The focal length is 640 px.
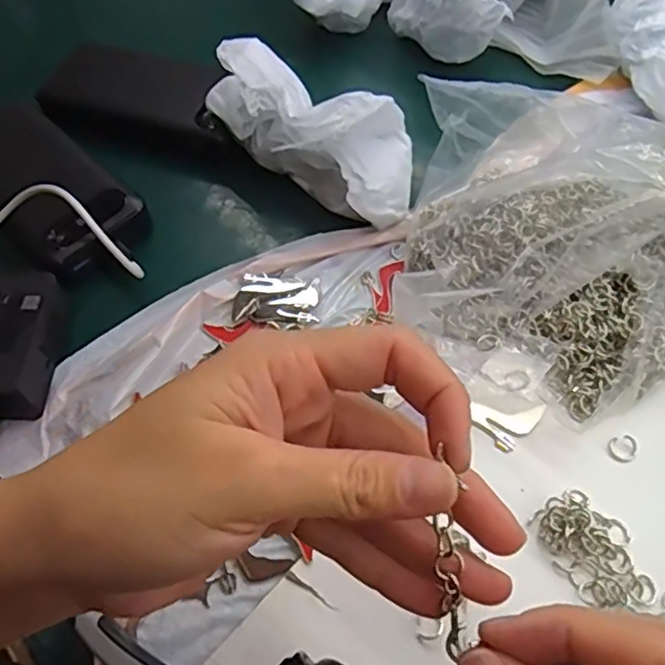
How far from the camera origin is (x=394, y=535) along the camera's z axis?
7.52 inches

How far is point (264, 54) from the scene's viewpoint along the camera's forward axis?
1.301 ft

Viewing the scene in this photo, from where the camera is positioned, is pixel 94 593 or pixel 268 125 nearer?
pixel 94 593

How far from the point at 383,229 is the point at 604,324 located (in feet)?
0.460

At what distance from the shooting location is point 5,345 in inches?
13.34

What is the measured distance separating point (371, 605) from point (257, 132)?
11.23 inches

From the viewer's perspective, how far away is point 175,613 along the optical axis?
0.959 feet

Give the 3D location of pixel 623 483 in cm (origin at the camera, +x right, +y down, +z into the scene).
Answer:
(14.3, 7.4, 31.4)

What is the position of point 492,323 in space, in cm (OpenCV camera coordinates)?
(8.9, -0.5, 35.4)

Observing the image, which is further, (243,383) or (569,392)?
(569,392)

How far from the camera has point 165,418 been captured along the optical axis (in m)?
0.167

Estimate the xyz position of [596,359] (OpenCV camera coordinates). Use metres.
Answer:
(0.139, 0.014, 0.336)

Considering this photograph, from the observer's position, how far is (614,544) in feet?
0.963

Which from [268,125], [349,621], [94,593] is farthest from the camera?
[268,125]

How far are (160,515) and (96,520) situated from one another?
1.6 centimetres

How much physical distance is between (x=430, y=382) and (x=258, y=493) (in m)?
0.056

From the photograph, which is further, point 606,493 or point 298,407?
point 606,493

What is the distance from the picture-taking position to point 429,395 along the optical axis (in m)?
0.179

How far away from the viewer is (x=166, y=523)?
157 mm

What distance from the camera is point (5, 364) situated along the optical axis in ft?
1.102

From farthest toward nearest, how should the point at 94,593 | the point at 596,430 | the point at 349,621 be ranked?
the point at 596,430
the point at 349,621
the point at 94,593

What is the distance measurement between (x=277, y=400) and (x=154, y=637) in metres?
0.173

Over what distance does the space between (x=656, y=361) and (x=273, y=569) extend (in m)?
0.220
